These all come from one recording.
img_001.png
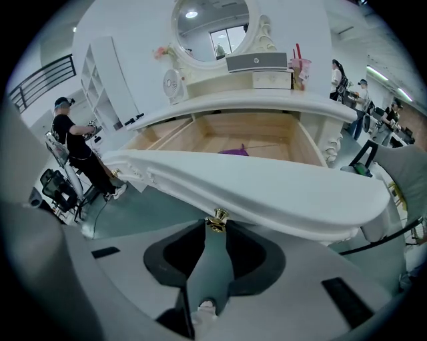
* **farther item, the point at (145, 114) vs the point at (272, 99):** The point at (145, 114)
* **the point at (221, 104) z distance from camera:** 9.0 inches
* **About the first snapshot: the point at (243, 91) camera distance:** 13.0 inches
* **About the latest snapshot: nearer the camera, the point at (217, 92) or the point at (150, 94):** The point at (217, 92)
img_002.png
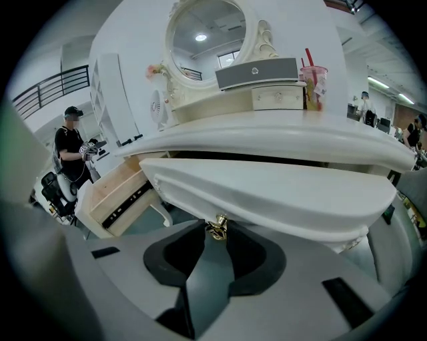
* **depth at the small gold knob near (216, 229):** 4.2 inches
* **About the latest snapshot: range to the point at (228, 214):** 4.3 inches
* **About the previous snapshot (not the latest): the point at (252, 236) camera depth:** 2.7 inches
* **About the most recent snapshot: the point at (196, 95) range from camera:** 18.1 inches
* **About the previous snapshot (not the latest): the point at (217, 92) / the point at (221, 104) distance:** 13.8 inches
